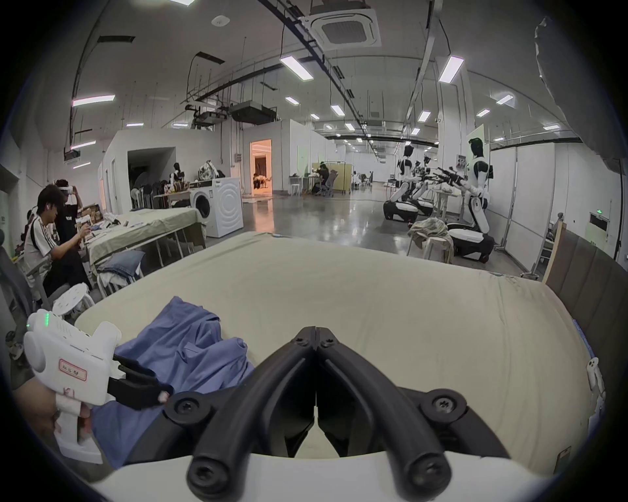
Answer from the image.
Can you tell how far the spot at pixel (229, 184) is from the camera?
2.40 m.
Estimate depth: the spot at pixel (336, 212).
4.24 m.
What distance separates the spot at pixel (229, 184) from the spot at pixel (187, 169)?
4.88 m.
